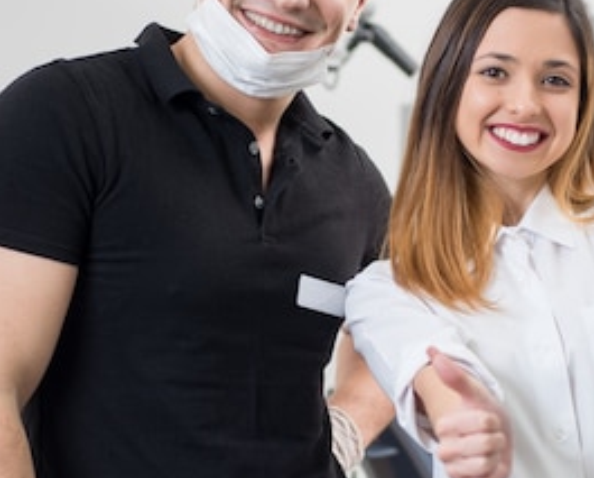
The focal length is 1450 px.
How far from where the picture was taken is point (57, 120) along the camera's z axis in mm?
1456

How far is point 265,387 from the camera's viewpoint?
152cm

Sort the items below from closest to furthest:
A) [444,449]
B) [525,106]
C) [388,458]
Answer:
1. [444,449]
2. [525,106]
3. [388,458]

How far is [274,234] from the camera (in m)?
1.55

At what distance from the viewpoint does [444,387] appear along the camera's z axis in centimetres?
132

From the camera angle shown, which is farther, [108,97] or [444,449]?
[108,97]

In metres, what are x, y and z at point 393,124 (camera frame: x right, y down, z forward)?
(0.22, -0.26, 3.26)

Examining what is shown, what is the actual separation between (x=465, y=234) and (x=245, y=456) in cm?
32

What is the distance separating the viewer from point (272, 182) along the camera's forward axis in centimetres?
158

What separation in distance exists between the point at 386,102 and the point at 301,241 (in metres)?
1.73

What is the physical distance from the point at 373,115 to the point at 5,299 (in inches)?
76.7

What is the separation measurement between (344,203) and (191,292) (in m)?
0.28

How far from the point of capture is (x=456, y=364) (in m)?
1.32

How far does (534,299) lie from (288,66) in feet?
1.21

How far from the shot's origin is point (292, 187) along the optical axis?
160cm

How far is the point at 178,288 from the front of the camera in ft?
4.83

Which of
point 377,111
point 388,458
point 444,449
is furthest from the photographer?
point 377,111

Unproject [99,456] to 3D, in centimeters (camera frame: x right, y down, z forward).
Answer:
(-20, 22, 149)

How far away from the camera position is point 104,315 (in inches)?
58.2

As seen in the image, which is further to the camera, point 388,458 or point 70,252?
point 388,458

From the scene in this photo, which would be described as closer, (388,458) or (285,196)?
(285,196)

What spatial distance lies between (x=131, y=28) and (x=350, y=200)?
61.9 inches

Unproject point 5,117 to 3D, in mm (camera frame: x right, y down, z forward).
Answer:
(-288, -119, 1442)
